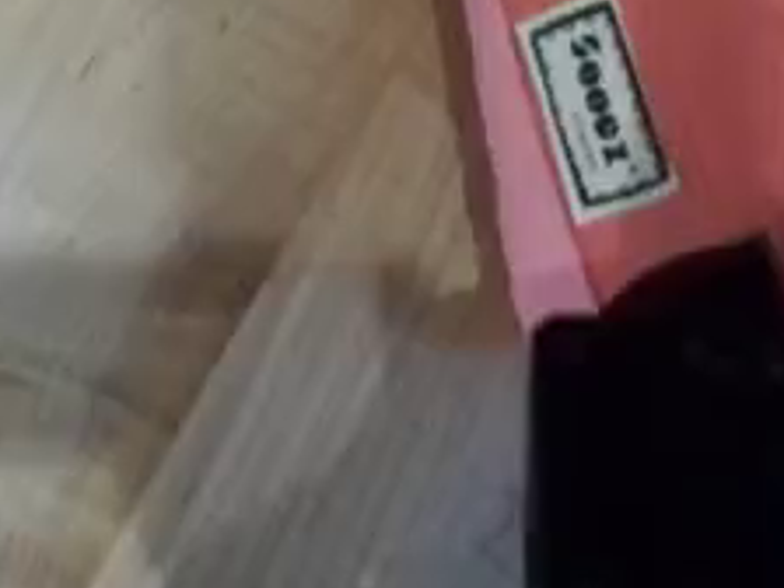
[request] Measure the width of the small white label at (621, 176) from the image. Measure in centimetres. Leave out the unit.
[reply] 1.5
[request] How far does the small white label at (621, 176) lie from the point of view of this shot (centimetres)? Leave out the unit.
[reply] 20.1
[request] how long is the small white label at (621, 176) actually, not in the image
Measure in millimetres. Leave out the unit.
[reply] 34
